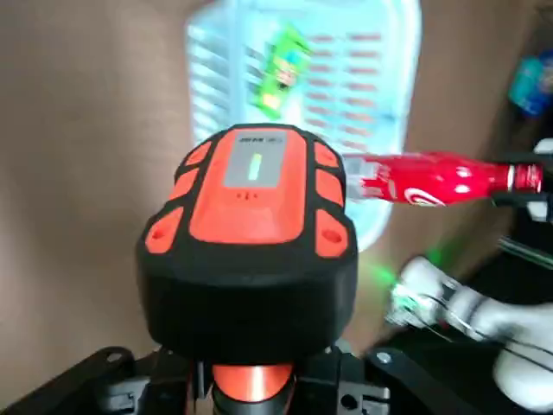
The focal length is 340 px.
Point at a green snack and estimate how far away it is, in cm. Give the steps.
Position in the image: (289, 60)
Edge pixels: (261, 110), (301, 36)
Span in the image = sqrt((301 - 261)**2 + (110 - 36)**2) = 84 px
Actual span ~ 11.6 cm
Distance = focal length * actual span / span in the image = 340 * 11.6 / 84 = 47.0 cm
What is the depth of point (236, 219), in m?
0.084
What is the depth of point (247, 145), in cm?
11.1
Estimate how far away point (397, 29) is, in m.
0.387
